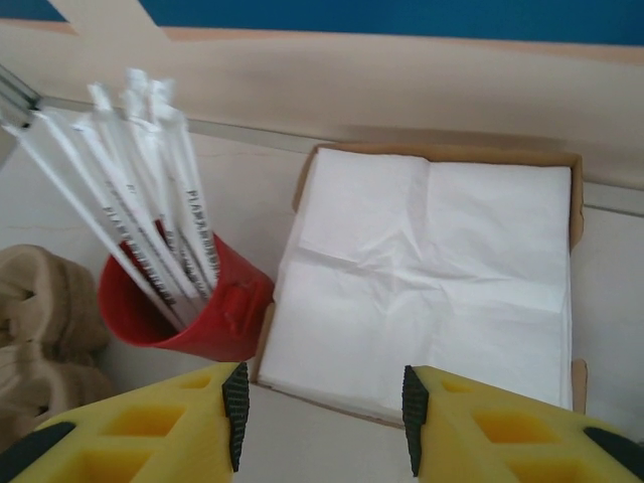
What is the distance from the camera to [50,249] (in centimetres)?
46.9

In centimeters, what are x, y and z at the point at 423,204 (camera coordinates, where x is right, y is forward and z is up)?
(8.2, 31.5, 2.9)

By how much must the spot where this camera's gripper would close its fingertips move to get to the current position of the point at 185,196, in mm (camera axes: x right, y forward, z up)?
(-84, 149, 61)

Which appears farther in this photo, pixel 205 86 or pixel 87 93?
pixel 87 93

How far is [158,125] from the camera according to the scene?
208mm

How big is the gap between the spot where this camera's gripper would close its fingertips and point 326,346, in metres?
0.197

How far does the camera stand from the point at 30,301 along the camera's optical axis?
36.3 cm

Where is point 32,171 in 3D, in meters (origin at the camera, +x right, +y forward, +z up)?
(-0.394, 0.536, 0.096)

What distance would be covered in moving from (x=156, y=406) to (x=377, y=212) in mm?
267

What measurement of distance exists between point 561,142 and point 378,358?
0.734 ft

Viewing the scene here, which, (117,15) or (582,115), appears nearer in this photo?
(582,115)

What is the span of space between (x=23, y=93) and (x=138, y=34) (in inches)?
14.46

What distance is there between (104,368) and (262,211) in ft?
0.717

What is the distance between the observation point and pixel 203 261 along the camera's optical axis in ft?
0.931

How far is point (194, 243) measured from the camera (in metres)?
0.274

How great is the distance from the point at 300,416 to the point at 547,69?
1.018 ft

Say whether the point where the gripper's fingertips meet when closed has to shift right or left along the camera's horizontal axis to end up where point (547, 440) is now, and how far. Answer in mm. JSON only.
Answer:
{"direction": "right", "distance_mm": 34}

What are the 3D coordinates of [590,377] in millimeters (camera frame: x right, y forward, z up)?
(190, 275, -96)

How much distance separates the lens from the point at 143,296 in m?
0.304

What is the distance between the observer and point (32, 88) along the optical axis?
24.01 inches

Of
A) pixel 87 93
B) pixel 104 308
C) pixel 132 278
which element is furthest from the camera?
pixel 87 93

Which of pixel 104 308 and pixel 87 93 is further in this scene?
pixel 87 93

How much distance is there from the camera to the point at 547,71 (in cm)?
26.0

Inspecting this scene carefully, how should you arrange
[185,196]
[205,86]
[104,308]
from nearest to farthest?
[185,196], [104,308], [205,86]

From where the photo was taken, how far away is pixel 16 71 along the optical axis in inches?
22.76

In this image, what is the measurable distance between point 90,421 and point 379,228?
269 millimetres

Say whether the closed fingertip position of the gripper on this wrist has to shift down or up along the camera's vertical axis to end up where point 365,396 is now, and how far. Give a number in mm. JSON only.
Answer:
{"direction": "down", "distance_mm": 72}
